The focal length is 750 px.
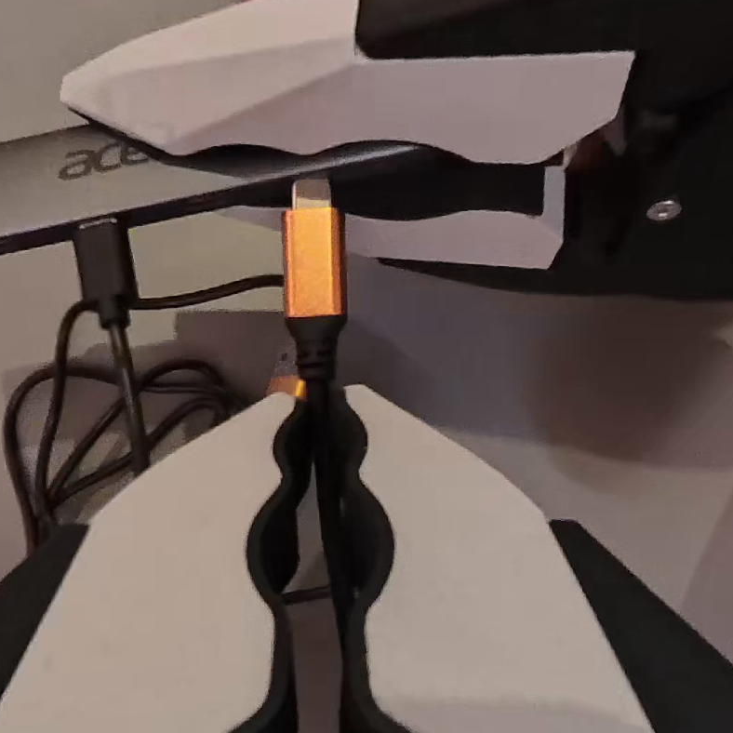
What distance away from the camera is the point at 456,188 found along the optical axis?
155 mm

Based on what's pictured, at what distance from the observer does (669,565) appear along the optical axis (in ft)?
0.689

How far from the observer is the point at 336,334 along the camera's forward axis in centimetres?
14.3

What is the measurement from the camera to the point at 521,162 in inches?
5.48

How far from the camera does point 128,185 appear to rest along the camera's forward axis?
0.145 meters

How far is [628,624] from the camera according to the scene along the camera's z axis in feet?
0.259
